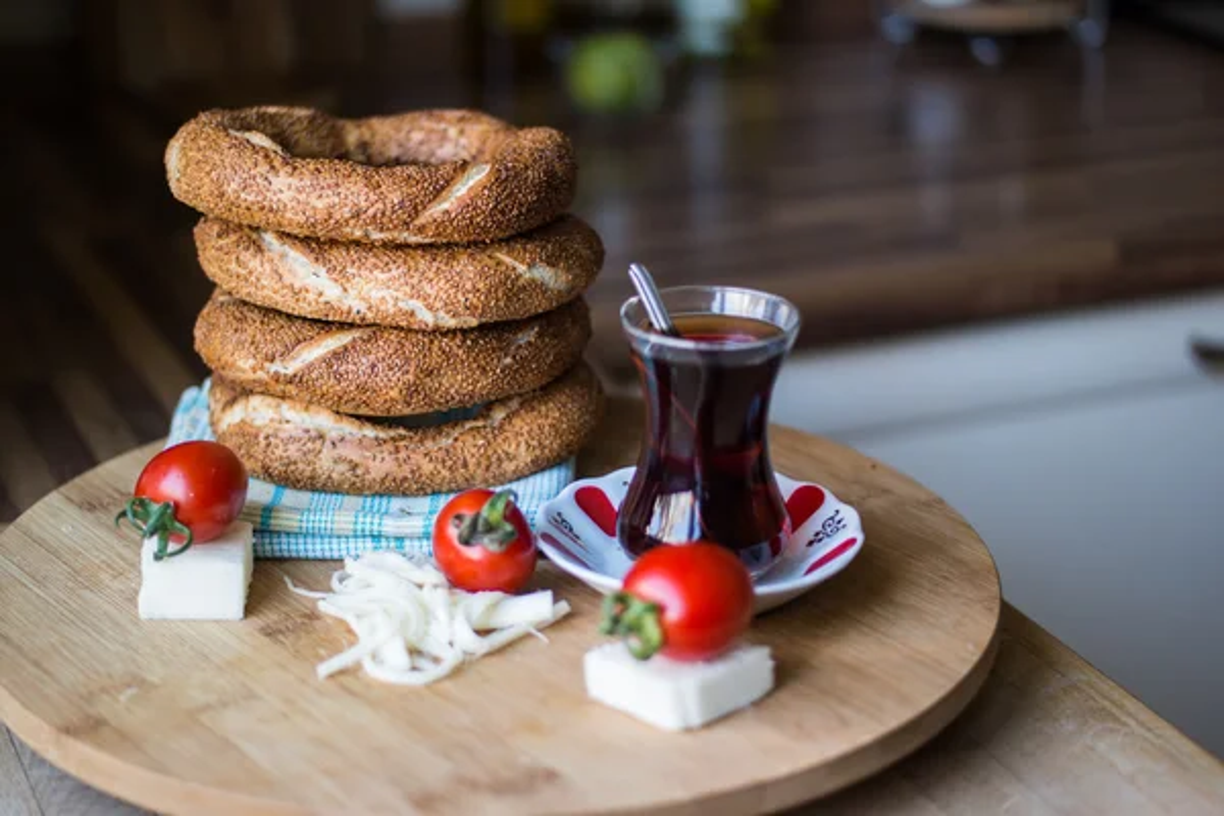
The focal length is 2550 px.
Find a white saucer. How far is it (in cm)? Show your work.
Pixel: (778, 586)
Endpoints: (537, 529), (859, 545)
Span in pixels = √((859 − 537)² + (545 − 529)²) = 322 px
Actual span ≈ 11.0 cm
Depth = focal length × actual span ÷ span in pixels = 2550 × 11.0 ÷ 322 = 87.1 cm
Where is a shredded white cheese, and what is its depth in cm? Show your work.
Pixel: (421, 619)
Endpoints: (290, 588), (568, 613)
Span in pixels = √((568 − 290)² + (613 − 588)²) = 279 px
Actual span ≈ 9.0 cm
Depth = focal length × actual span ÷ span in pixels = 2550 × 9.0 ÷ 279 = 82.3 cm
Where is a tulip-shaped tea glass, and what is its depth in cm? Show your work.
Pixel: (708, 423)
Endpoints: (704, 539), (715, 286)
Span in pixels = √((715 − 704)² + (539 − 286)²) = 253 px
Actual span ≈ 8.3 cm
Depth = focal length × actual span ÷ span in pixels = 2550 × 8.3 ÷ 253 = 83.7 cm
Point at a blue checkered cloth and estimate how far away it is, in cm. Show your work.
Pixel: (343, 511)
Endpoints: (168, 445), (531, 519)
Span in pixels = √((531 − 168)² + (519 − 445)²) = 370 px
Actual span ≈ 12.9 cm
Depth = focal length × actual span ÷ span in pixels = 2550 × 12.9 ÷ 370 = 88.9 cm
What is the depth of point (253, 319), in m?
0.90
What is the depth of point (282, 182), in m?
0.87
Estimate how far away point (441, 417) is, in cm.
92.8
